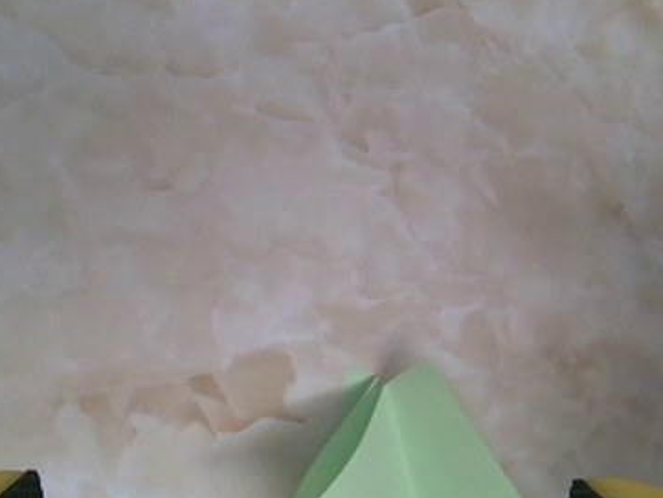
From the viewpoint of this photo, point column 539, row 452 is 0.310 meters away.
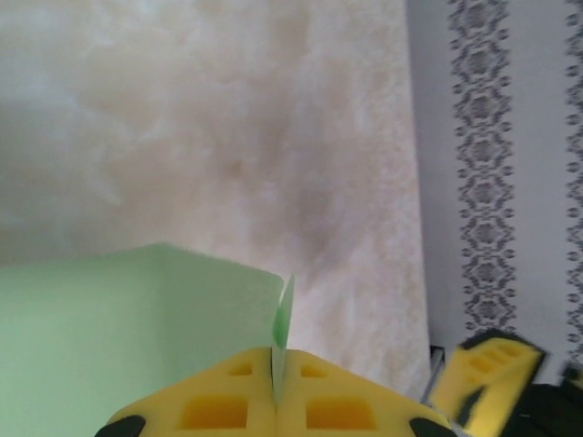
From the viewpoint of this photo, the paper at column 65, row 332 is 0.152 meters away.
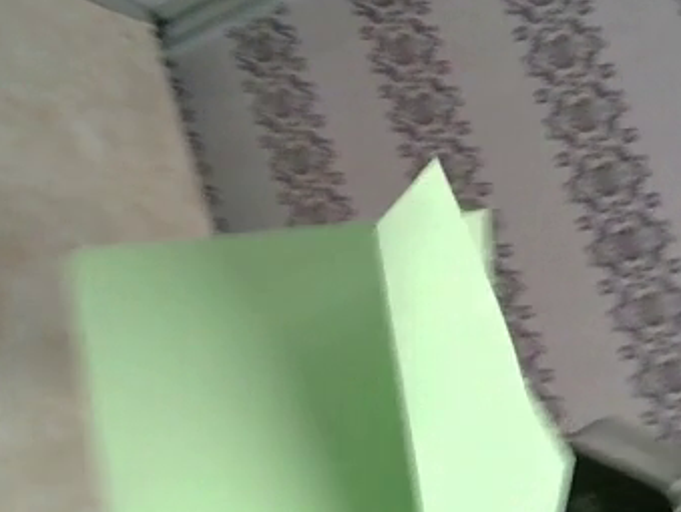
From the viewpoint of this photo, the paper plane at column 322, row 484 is 0.135 meters away.
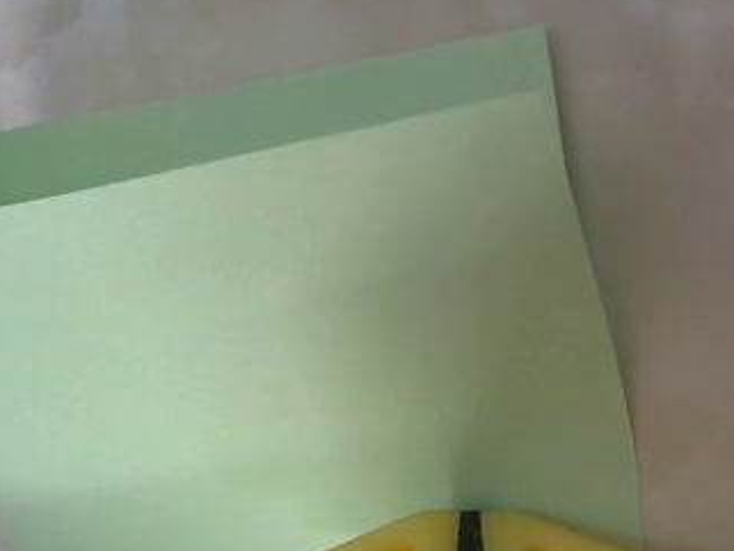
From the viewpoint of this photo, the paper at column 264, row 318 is 0.094 meters away.
